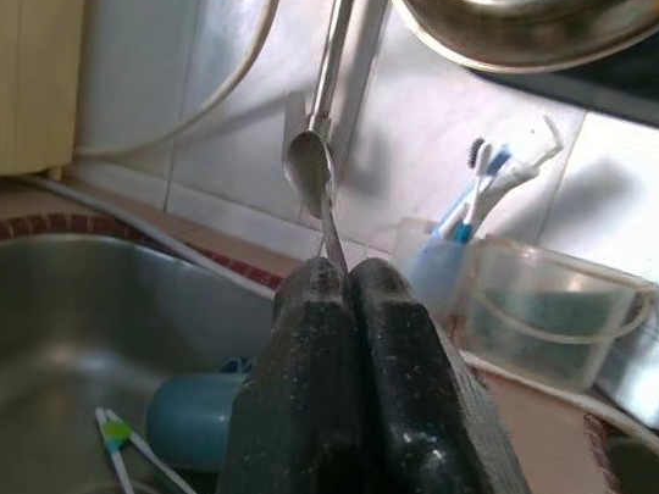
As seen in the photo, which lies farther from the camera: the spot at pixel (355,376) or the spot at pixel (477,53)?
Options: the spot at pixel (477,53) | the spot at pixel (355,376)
the spot at pixel (477,53)
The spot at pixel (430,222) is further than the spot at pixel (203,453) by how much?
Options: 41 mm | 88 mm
88 mm
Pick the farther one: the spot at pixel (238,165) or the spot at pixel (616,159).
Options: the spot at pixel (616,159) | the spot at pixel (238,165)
the spot at pixel (238,165)
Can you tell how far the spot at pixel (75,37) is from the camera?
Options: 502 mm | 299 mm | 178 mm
502 mm
